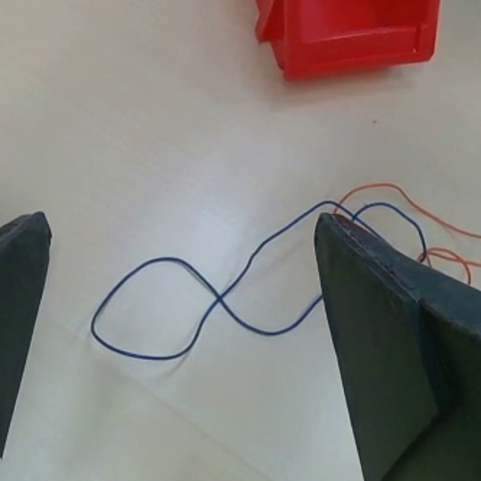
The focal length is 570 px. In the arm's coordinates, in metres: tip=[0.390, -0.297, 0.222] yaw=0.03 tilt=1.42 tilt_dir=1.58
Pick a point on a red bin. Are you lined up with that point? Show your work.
Red bin: pixel (361, 9)
Going straight down, the gripper lands at: (154, 367)
Offset right in the picture ≈ 0.162 m
Offset up in the picture ≈ 0.287 m
Picture right, in the arm's axes = (cos(yaw), sin(yaw)) = (cos(0.03), sin(0.03)) = (1.000, 0.030)
Picture up, in the arm's axes = (-sin(yaw), cos(yaw)) = (-0.030, 1.000)
Move = offset right * picture right + offset up * picture up = 0.162 * (1.000, 0.030) + 0.287 * (-0.030, 1.000) = (0.153, 0.292) m
Goal = tip + move = (0.390, -0.297) + (0.153, 0.292) = (0.543, -0.005) m
Length of the move = sqrt(0.153^2 + 0.292^2) = 0.330 m
Lined up (within 0.02 m)? 0.330 >= 0.02, so no
